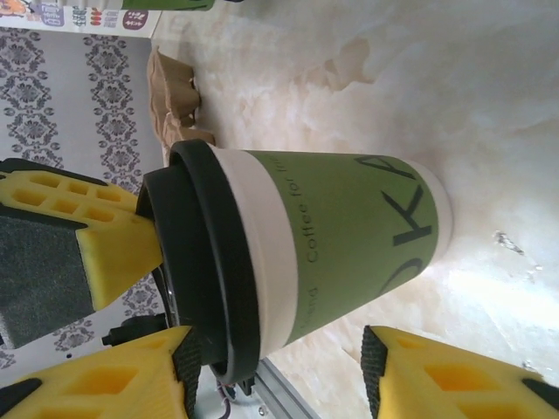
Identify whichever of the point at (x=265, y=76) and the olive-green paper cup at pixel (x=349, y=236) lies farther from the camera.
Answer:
the point at (x=265, y=76)
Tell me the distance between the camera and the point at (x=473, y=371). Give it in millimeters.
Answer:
67 mm
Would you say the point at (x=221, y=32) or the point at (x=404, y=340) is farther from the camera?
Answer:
the point at (x=221, y=32)
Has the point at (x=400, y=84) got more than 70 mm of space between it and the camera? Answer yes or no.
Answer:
yes
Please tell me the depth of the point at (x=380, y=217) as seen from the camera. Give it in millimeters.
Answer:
127 mm
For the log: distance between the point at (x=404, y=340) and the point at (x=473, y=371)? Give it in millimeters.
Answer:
16 mm
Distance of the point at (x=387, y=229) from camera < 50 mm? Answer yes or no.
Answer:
no
